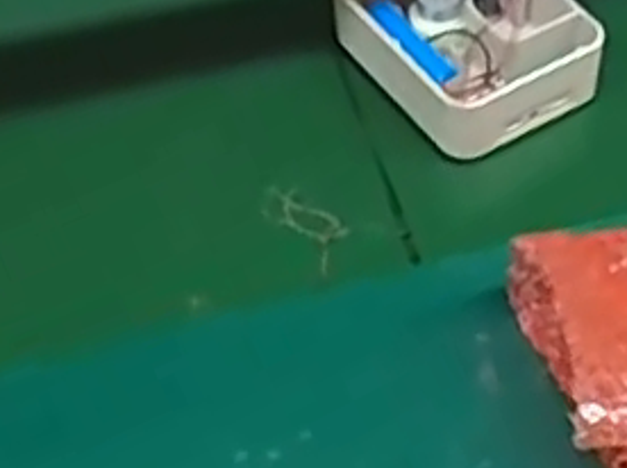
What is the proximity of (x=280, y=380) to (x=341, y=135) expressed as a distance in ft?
0.515

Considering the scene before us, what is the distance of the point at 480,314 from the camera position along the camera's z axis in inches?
23.34

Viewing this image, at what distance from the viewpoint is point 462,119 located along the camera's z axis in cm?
65.6

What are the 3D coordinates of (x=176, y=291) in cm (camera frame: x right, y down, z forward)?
(-6.5, 2.8, 63.5)

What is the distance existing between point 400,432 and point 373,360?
41 mm

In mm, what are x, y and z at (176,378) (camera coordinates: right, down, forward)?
(-62, 65, 597)

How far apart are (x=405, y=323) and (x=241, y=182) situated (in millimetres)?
126

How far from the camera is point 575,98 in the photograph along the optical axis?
684 millimetres

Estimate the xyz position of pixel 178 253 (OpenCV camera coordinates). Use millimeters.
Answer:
(-65, 10, 647)

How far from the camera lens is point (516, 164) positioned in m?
0.686

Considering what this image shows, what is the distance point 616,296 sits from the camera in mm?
541

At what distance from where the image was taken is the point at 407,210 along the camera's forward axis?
654 mm

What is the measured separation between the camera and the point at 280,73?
71.3 cm

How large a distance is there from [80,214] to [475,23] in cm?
22.3

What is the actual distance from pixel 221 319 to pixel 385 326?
0.079 meters

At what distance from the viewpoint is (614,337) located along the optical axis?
51.7 cm

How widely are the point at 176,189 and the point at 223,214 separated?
0.094 ft

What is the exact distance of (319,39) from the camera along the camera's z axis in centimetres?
72.4
